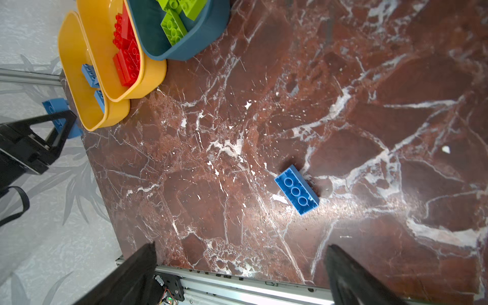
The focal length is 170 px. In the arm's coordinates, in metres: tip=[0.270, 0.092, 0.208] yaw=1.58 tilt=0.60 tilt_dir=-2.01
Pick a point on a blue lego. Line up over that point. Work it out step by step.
Blue lego: at (292, 183)
Spot straight below the gripper: (304, 162)
Error right in the image ≈ -0.011 m
Error up in the image ≈ -0.027 m
Image right, in the arm's axes = (cos(yaw), sin(yaw)) = (cos(1.58), sin(1.58)) = (-0.009, 1.000)
Image up, in the arm's axes = (-sin(yaw), cos(yaw)) = (-1.000, -0.009)
Move = error right × image right + error up × image up = -0.011 × (-0.009, 1.000) + (-0.027) × (-1.000, -0.009) = (0.027, -0.011) m
New position = tip + move = (0.270, 0.092) + (0.027, -0.011) = (0.297, 0.081) m
Distance to move = √(0.027² + (-0.011)²) = 0.029 m
Lined up already (within 0.02 m)? 0.029 ≥ 0.02, so no
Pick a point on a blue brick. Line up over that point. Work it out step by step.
Blue brick: at (56, 105)
Spot straight below the gripper: (304, 162)
Error right in the image ≈ -0.365 m
Error up in the image ≈ 0.081 m
Image right, in the arm's axes = (cos(yaw), sin(yaw)) = (cos(1.58), sin(1.58)) = (-0.009, 1.000)
Image up, in the arm's axes = (-sin(yaw), cos(yaw)) = (-1.000, -0.009)
Move = error right × image right + error up × image up = -0.365 × (-0.009, 1.000) + 0.081 × (-1.000, -0.009) = (-0.078, -0.366) m
New position = tip + move = (0.270, 0.092) + (-0.078, -0.366) = (0.192, -0.274) m
Distance to move = √((-0.078)² + (-0.366)²) = 0.374 m
Lined up already (within 0.02 m)? 0.374 ≥ 0.02, so no
